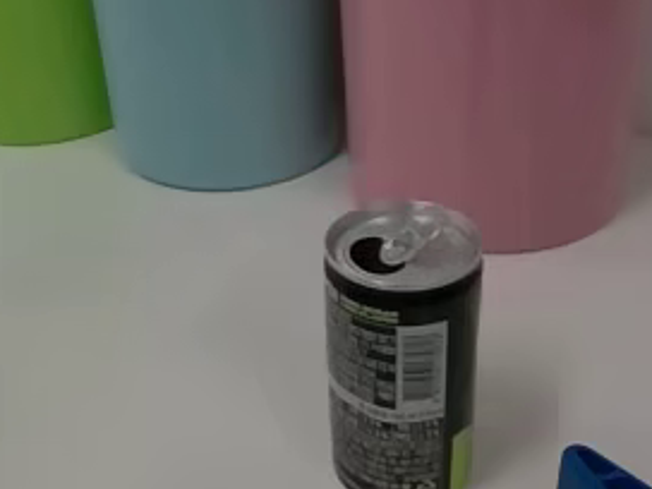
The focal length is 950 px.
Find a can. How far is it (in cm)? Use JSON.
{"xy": [403, 303], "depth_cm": 29.5}
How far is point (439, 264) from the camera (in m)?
0.303
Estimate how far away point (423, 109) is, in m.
0.456
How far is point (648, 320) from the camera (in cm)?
42.2
